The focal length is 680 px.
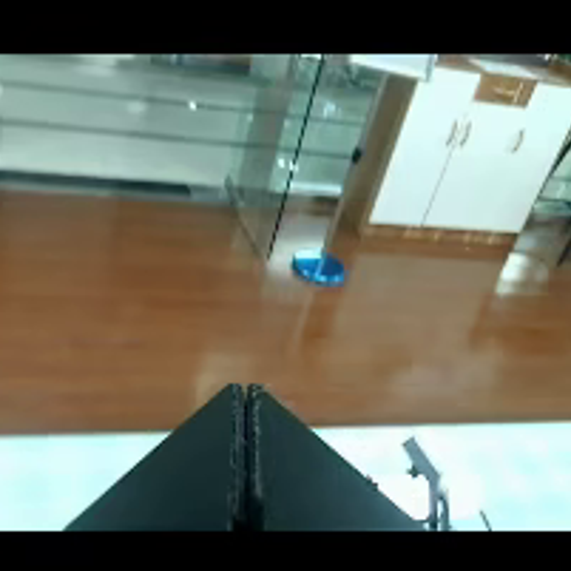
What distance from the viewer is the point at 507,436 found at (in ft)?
3.44

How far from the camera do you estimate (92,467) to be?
0.80m

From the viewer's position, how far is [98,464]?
0.81m

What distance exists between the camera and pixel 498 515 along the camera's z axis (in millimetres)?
900

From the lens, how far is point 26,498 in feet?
2.44

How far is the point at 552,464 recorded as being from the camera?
1.02 m
